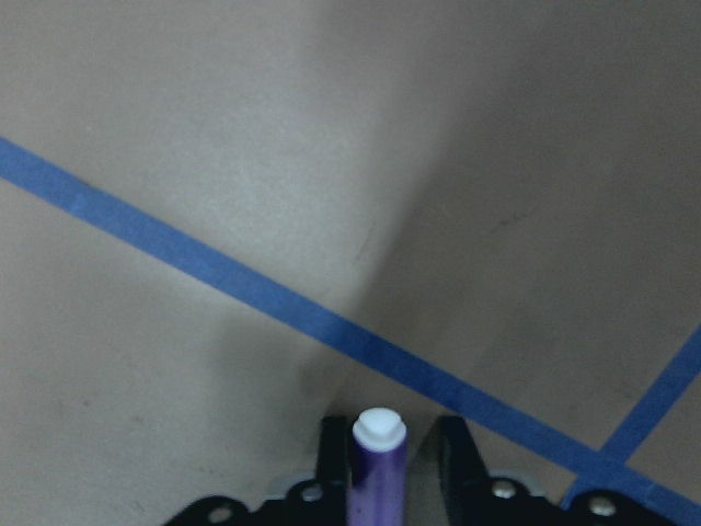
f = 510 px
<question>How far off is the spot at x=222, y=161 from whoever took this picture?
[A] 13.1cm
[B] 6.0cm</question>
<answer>[A] 13.1cm</answer>
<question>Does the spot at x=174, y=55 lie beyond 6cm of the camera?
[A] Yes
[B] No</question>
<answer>[A] Yes</answer>
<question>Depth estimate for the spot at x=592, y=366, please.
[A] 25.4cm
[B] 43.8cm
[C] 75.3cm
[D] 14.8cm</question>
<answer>[D] 14.8cm</answer>
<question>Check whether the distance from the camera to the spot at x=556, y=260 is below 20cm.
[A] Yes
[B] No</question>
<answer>[A] Yes</answer>
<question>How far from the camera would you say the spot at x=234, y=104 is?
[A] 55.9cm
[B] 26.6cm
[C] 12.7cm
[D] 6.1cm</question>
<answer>[C] 12.7cm</answer>
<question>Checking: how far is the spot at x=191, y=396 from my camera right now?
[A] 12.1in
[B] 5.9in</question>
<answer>[B] 5.9in</answer>
